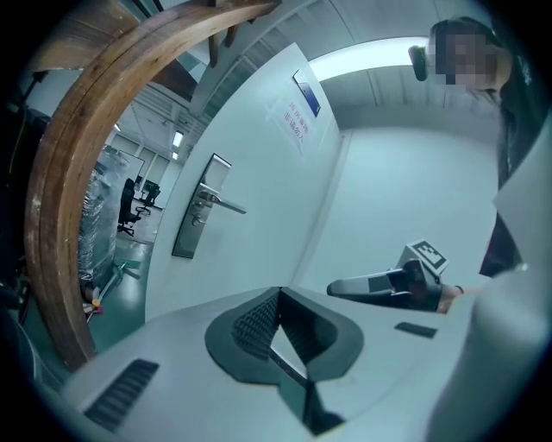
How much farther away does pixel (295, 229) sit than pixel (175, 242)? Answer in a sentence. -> Depth-wise, pixel (295, 229) exceeds pixel (175, 242) by 0.460 meters.
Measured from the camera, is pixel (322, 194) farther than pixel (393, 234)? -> Yes
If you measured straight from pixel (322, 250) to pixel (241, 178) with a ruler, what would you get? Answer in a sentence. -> The segment joining pixel (322, 250) and pixel (241, 178) has a length of 0.749 meters.
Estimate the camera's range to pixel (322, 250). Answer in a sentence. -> Pixel (322, 250) sits 0.918 meters from the camera.
